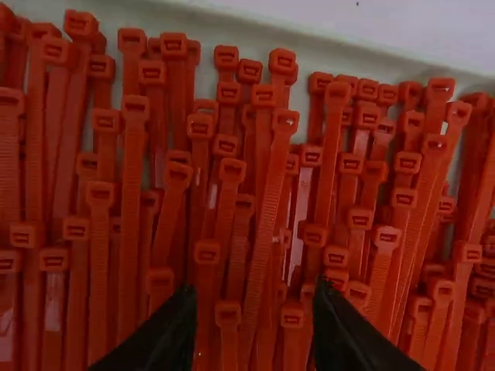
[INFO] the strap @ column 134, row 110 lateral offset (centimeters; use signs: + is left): +4.2
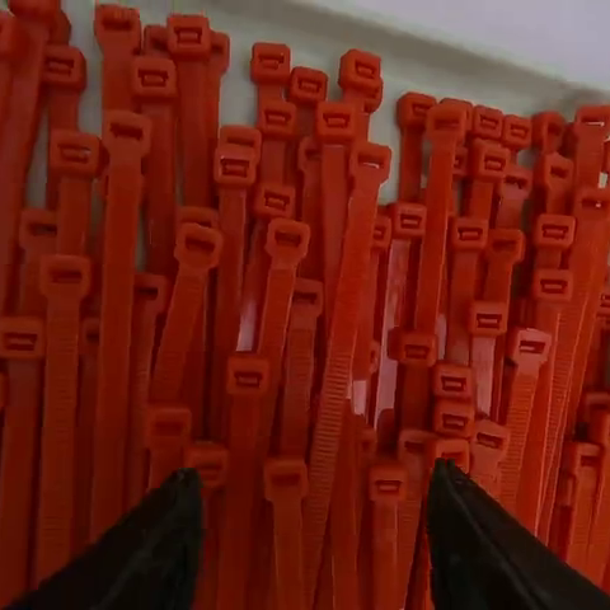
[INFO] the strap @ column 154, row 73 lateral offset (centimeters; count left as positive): +3.4
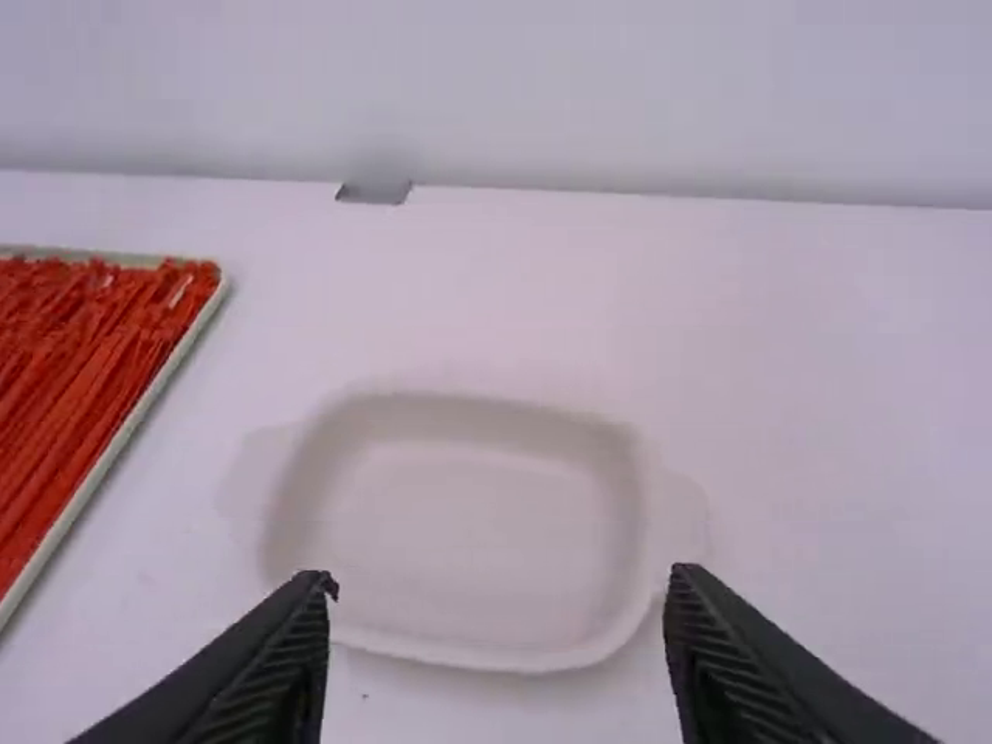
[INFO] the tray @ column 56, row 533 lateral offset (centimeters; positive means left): +24.2
